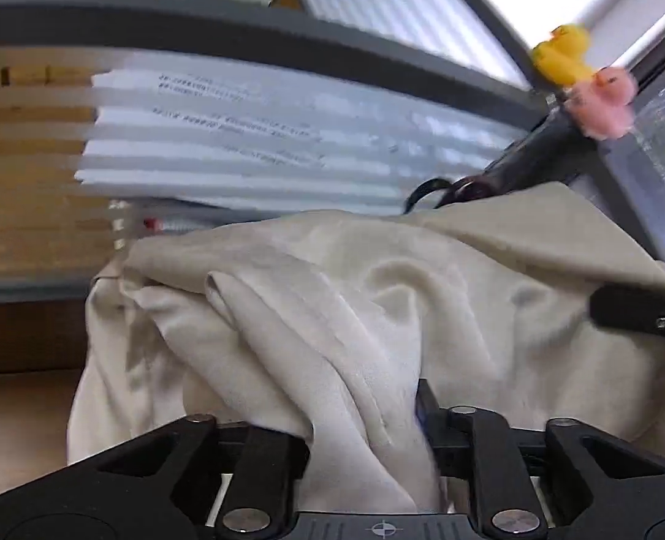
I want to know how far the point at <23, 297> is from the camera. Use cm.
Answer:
around 25.7 centimeters
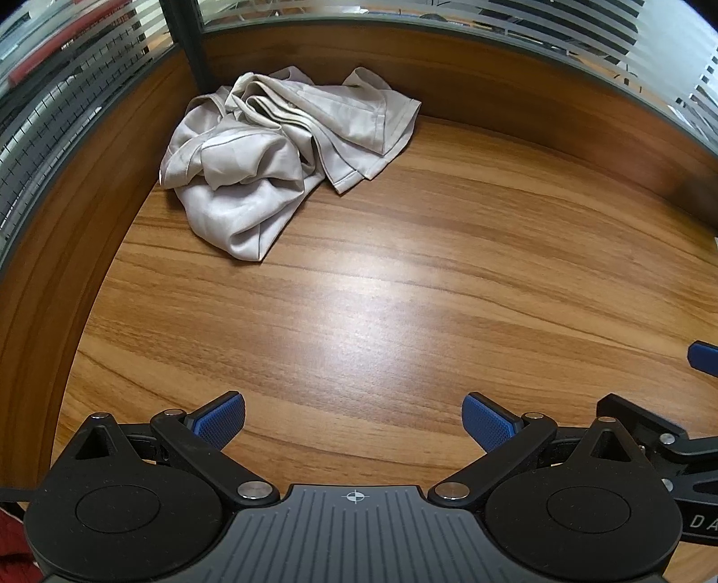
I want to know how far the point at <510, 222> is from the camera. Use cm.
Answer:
around 31.1 centimeters
